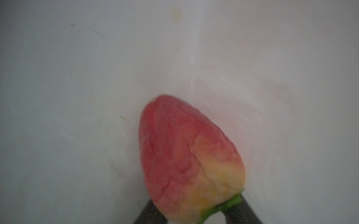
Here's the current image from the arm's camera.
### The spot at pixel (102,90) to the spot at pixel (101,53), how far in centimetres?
Around 2.8 cm

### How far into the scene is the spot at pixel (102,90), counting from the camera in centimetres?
Around 9.2 cm

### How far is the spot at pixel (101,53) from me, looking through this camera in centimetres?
Around 9.6 cm

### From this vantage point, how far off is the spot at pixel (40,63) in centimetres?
Around 7.9 cm

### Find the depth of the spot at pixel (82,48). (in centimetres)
Around 9.1 cm

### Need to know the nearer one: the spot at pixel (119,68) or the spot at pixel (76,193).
The spot at pixel (76,193)

